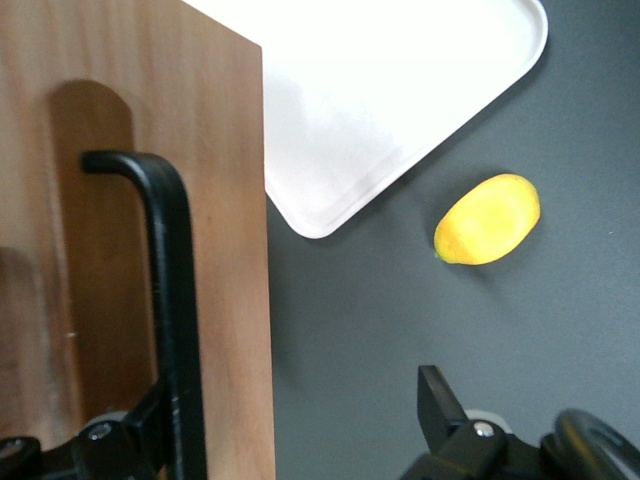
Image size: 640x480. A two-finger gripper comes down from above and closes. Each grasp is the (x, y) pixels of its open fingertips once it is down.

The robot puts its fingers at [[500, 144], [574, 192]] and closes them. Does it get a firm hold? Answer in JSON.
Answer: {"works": false, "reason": "slips"}

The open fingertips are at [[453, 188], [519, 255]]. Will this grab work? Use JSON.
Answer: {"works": true}

